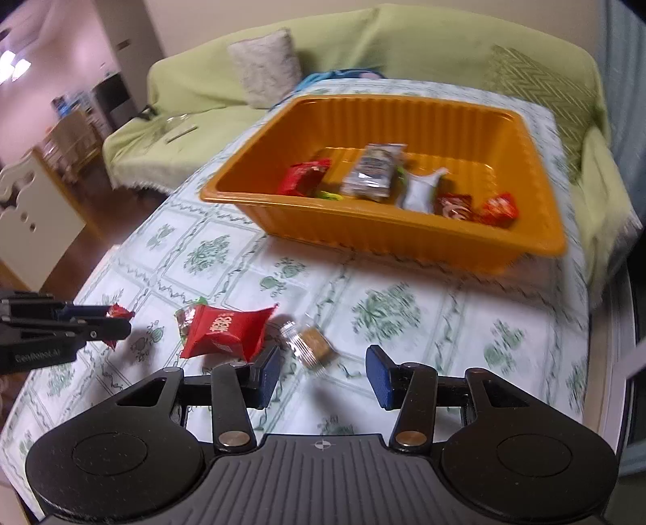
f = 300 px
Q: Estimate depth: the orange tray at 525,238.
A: 14.9 cm
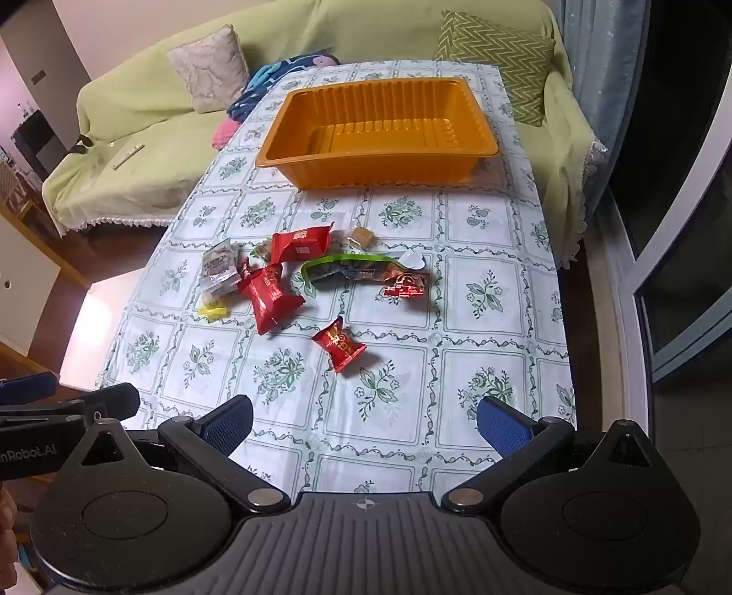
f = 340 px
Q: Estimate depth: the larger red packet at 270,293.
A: 30.1 cm
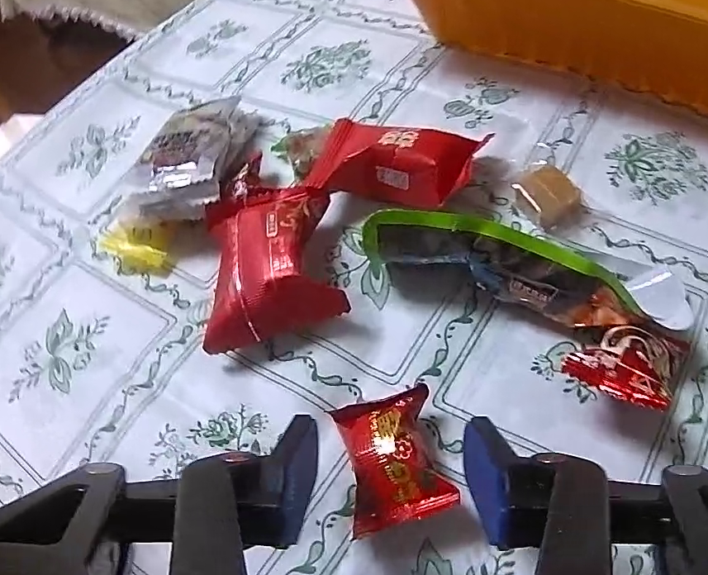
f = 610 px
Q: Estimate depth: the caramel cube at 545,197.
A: 23.0 cm
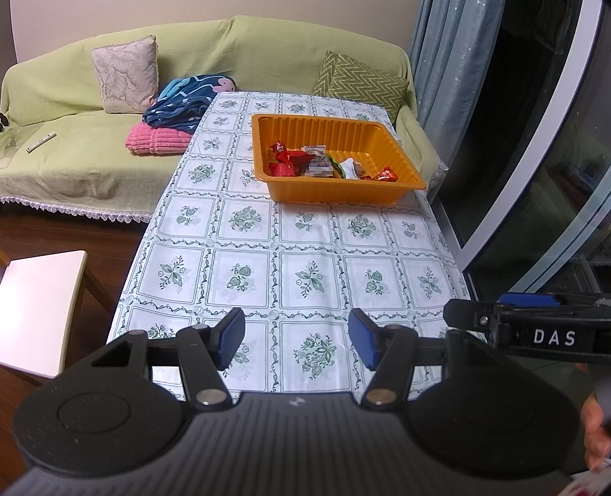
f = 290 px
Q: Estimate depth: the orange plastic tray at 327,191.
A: 43.6 cm
